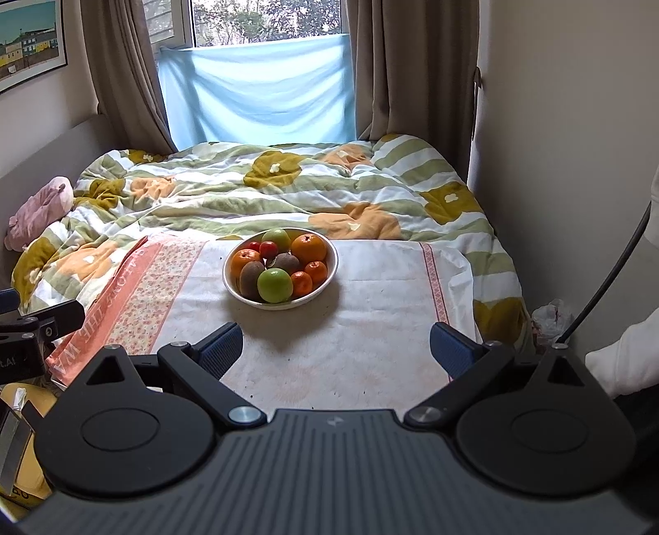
**Who's farther from the camera here, the spot at (547, 323) or the spot at (483, 204)?**
spot at (483, 204)

**how much behind the spot at (381, 502) is the spot at (476, 8)
Use inches. Roughly is fine. Number only.**
38

**The spot at (361, 292) or the spot at (404, 396): which one is farther away from the camera?**
spot at (361, 292)

**How much distance separates the camera from the spot at (197, 45), in inches? Roughly is fine. Number only.**
54

**what is distance between the spot at (361, 292) and the spot at (547, 323)
Use inches. Roughly is fine. Number only.**
25

